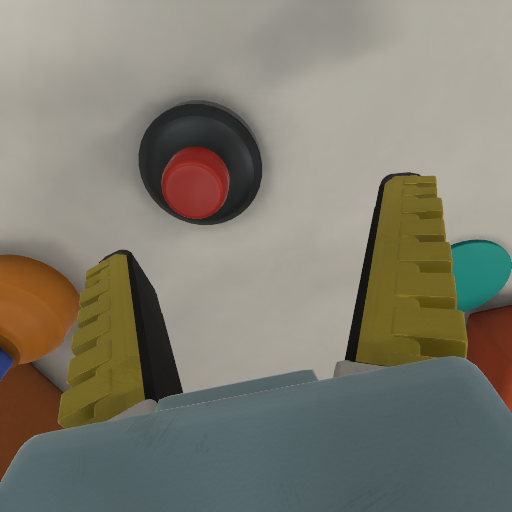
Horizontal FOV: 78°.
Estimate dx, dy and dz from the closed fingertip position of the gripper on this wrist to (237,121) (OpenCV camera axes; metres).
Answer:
(-0.014, -0.094, 0.094)

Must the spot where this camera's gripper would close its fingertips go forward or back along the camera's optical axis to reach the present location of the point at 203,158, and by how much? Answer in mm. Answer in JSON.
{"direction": "forward", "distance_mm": 74}

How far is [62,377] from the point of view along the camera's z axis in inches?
17.03

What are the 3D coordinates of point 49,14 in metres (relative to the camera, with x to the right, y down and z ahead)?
(-0.139, -0.163, 0.213)

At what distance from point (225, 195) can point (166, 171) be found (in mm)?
43

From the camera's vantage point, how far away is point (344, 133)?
259 mm

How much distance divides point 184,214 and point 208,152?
0.048m

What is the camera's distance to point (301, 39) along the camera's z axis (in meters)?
0.223

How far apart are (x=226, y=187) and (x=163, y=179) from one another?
43 mm

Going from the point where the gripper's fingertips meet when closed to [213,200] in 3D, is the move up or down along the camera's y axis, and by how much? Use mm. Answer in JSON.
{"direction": "up", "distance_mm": 33}

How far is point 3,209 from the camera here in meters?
0.292

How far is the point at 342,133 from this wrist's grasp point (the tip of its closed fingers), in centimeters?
16.7

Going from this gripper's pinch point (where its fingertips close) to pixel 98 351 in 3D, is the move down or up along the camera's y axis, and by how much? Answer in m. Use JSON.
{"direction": "down", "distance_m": 0.033}

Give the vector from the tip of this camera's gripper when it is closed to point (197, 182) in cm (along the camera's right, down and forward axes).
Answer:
(-4.0, -4.4, 7.6)

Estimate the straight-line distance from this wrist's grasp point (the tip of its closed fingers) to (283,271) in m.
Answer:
0.200

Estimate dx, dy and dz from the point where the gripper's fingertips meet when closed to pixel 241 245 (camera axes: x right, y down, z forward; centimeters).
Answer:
(-1.5, -0.4, 17.8)

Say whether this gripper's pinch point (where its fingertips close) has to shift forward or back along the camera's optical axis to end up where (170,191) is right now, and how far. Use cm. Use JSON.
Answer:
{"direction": "forward", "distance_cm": 8.0}

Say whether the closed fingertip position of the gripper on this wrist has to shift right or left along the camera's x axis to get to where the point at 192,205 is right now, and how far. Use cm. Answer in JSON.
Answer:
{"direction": "left", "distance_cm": 4.6}

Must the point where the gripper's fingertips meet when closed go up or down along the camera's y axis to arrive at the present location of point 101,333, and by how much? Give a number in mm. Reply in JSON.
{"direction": "down", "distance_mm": 29}

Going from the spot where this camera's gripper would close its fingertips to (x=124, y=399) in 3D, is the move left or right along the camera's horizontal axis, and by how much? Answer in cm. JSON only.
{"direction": "left", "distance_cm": 3.0}
